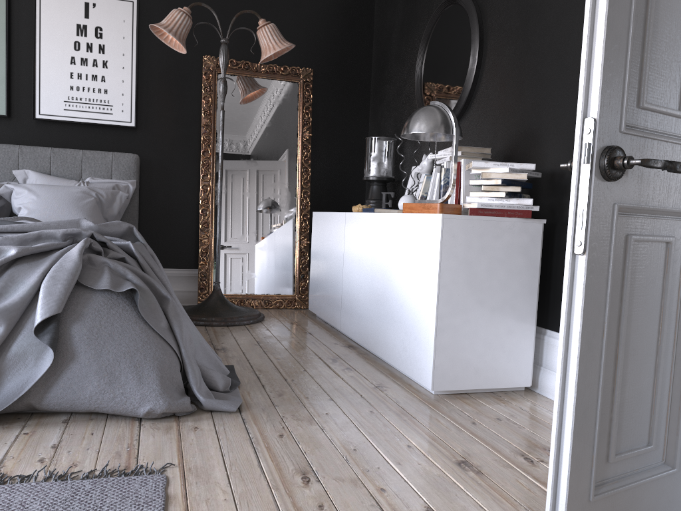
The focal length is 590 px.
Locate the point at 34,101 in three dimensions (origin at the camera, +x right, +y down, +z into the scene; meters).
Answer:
(-2.46, -1.33, 4.74)

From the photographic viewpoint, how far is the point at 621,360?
1.42 m

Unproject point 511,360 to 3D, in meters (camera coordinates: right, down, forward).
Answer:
(0.85, 0.46, 2.92)

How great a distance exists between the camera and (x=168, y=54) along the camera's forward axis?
5.06m

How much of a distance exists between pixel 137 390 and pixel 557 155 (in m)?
2.26

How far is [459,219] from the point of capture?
2765 millimetres

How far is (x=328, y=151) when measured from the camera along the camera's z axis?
5553 millimetres

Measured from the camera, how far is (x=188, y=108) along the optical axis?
16.9 ft

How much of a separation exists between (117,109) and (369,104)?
2.26 meters

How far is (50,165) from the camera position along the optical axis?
472 centimetres

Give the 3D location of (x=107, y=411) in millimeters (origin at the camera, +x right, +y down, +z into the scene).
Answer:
(-922, 570, 2332)

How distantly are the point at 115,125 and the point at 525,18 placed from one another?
3363 mm

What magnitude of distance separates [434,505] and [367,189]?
4154mm

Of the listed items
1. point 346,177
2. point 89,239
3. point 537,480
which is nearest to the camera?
point 537,480

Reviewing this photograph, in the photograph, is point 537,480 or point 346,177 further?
point 346,177

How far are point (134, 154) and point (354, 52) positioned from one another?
2.22 meters

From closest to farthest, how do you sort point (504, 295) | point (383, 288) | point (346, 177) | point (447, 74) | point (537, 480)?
point (537, 480) → point (504, 295) → point (383, 288) → point (447, 74) → point (346, 177)

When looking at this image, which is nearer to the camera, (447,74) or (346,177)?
(447,74)

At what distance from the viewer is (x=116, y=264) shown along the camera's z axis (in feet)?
8.55

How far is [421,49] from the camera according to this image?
4.42 m

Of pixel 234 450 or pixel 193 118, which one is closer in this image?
pixel 234 450

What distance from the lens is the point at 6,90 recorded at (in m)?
4.68

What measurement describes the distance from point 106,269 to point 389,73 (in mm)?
3434
